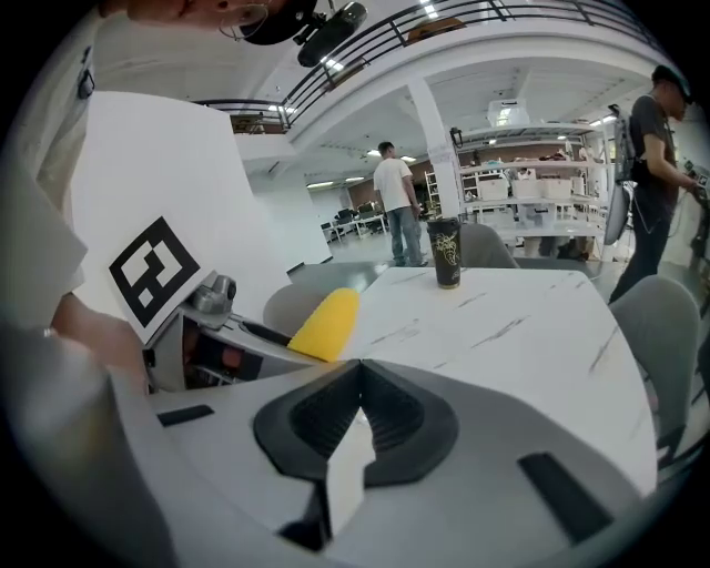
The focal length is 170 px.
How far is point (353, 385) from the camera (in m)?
0.093
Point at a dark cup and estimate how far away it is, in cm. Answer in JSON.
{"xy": [446, 265], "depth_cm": 40.9}
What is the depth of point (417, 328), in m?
0.355
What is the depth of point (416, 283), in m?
0.525
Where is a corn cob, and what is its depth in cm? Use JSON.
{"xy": [325, 324], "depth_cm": 14.0}
